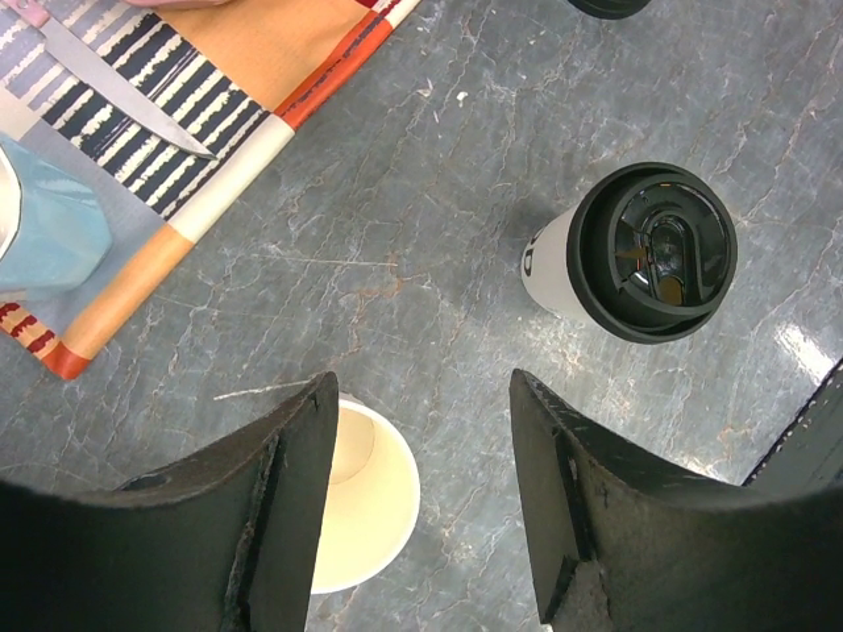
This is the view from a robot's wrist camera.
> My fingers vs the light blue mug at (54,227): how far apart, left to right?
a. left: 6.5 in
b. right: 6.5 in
a. left: 6.5 in
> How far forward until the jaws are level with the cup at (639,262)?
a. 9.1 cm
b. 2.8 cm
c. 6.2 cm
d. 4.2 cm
a. 9.1 cm
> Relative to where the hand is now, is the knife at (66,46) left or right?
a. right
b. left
b. left
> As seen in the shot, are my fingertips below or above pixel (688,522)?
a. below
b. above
b. above
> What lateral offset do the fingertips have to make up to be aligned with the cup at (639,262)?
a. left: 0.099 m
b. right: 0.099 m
b. right: 0.099 m
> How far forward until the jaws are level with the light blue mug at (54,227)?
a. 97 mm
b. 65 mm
a. 97 mm
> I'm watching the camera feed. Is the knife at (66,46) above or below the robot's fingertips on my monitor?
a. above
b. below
a. above
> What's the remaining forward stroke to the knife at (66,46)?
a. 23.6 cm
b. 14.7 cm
a. 23.6 cm
